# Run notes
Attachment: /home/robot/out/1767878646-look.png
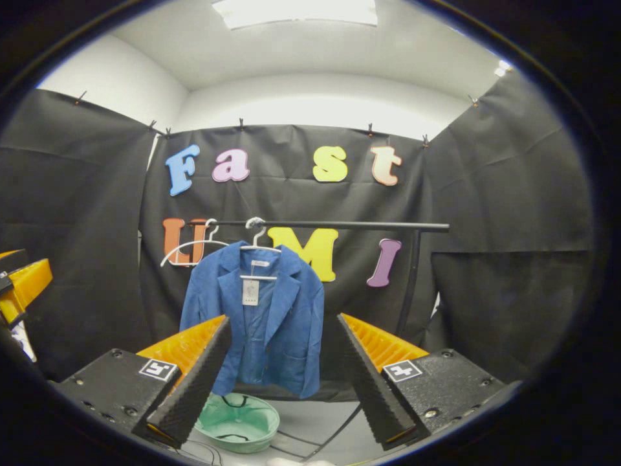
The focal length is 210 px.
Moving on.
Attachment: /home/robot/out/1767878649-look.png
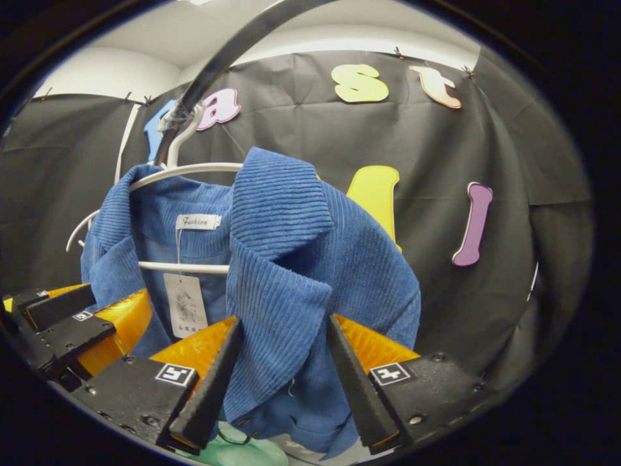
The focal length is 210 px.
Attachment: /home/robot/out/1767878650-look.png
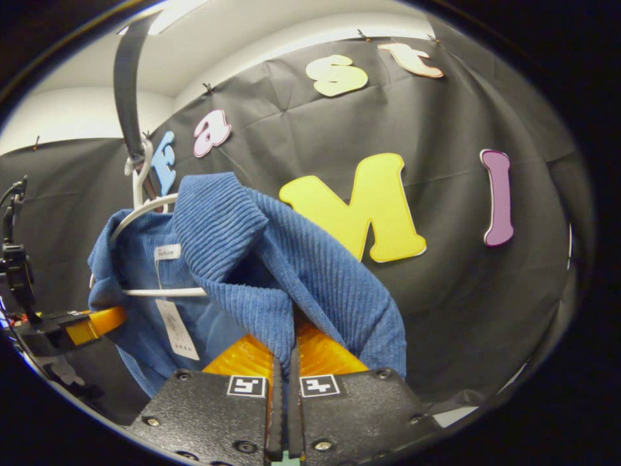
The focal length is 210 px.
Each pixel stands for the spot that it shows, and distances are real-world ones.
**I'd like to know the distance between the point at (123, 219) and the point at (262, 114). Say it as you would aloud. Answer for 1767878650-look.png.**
six hundred seventy-five millimetres

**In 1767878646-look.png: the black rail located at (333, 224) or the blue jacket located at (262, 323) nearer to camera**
the black rail

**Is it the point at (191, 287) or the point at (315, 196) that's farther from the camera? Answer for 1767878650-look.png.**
the point at (315, 196)

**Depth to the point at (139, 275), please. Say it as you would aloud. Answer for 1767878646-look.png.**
nine hundred fifty millimetres

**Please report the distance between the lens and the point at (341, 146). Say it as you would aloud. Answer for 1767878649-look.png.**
five hundred eighty-three millimetres

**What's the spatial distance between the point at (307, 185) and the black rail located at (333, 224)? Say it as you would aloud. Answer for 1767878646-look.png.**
seven hundred six millimetres

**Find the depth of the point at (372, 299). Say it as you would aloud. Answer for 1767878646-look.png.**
one thousand sixty-nine millimetres

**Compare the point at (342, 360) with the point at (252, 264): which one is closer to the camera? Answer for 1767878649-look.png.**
the point at (342, 360)

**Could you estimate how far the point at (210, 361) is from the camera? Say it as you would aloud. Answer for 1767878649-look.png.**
seventy millimetres

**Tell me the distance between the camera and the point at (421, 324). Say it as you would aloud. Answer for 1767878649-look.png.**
five hundred fifty-nine millimetres

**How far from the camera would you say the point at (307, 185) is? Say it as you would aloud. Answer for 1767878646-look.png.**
one thousand one hundred sixteen millimetres

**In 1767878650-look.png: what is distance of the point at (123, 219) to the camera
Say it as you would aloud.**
one hundred sixty-five millimetres

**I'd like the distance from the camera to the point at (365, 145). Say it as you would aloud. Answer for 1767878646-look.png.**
one thousand one hundred seventy-five millimetres

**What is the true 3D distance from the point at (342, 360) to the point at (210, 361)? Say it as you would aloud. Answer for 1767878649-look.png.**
sixty-seven millimetres

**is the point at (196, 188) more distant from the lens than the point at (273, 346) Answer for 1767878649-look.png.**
yes

